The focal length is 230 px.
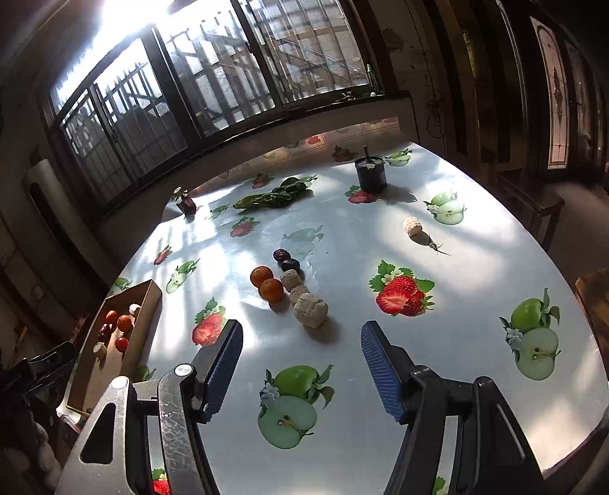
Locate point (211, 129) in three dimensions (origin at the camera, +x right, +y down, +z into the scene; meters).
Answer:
(-0.592, -0.888, 1.288)

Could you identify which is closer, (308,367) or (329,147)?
(308,367)

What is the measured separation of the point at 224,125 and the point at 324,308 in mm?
1489

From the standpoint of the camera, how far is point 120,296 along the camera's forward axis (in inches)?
16.53

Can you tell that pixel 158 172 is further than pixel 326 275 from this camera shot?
Yes

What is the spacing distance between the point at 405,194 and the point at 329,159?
1.072ft

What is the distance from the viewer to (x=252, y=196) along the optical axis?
0.549 metres

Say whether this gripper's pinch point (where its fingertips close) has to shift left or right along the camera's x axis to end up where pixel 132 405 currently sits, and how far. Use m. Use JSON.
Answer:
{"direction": "left", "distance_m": 0.059}

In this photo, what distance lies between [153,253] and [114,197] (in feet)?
5.554

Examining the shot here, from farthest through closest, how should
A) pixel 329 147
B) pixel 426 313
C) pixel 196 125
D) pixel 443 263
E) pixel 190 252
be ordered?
pixel 196 125
pixel 329 147
pixel 190 252
pixel 443 263
pixel 426 313

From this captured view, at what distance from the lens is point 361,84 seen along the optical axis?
3.515 feet

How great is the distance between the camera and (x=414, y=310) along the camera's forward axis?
230mm

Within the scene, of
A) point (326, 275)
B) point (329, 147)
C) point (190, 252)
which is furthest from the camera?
point (329, 147)

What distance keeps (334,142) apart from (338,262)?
18.86 inches

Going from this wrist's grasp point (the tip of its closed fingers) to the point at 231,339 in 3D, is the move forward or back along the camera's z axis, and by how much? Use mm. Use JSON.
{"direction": "back", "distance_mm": 30}

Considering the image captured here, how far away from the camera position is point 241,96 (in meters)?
1.152

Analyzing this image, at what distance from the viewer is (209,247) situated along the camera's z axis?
0.490m

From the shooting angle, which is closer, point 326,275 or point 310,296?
point 310,296

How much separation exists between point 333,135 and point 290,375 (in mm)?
651

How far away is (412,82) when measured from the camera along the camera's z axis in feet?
3.087

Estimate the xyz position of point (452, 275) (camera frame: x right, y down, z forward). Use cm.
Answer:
(18.4, 1.5, 24.1)

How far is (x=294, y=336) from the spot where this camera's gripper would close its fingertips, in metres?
0.140

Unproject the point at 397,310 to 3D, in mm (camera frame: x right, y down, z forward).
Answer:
(106, 52, 238)

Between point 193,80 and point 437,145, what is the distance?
5.309 ft

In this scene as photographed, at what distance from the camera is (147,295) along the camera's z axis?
0.375 metres

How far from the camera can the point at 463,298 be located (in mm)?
214

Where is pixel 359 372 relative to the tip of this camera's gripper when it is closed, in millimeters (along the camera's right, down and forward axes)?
(56, 69, 75)
